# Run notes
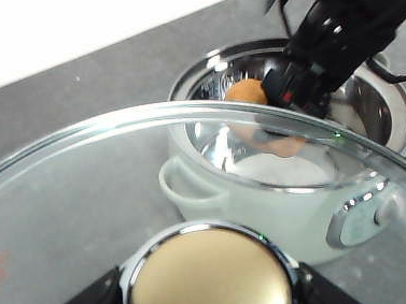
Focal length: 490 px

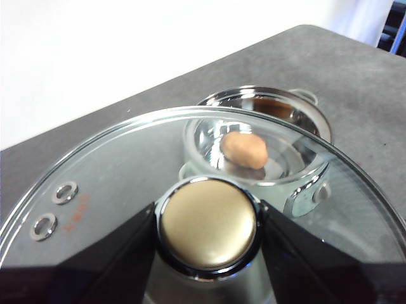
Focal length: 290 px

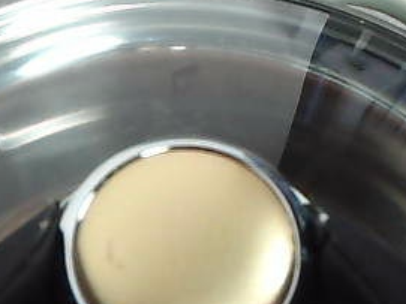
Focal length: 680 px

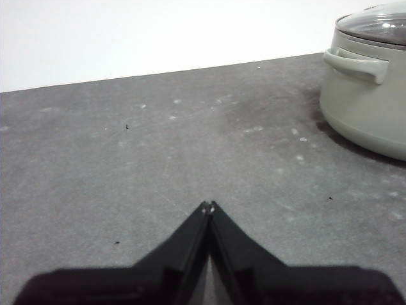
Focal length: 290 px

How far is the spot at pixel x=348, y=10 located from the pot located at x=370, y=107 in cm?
56.1 cm
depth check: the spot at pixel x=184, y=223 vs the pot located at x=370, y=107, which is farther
The pot located at x=370, y=107
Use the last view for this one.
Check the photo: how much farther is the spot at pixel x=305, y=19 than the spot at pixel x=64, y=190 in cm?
38.8 cm
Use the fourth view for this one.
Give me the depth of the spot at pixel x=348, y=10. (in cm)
74.4 cm
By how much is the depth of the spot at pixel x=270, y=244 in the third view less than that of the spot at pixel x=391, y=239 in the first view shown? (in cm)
7.7 cm
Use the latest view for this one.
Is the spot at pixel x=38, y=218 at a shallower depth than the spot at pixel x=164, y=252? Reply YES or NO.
NO
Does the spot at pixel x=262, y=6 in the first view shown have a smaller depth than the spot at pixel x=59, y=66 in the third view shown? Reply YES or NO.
NO
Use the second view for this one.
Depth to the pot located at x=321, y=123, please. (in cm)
48.6 cm
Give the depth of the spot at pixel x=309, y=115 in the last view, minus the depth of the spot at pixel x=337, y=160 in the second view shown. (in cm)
28.3 cm
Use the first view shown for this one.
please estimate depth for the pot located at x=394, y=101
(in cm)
49.8 cm
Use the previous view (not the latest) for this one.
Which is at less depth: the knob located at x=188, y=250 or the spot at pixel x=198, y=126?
The knob located at x=188, y=250
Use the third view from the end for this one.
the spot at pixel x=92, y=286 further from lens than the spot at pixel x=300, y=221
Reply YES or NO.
NO
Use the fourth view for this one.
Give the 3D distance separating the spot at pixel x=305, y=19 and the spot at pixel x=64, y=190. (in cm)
68.7 cm
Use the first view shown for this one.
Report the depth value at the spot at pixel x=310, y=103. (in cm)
42.5 cm
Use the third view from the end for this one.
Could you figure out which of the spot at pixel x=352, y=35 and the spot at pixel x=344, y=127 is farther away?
The spot at pixel x=352, y=35
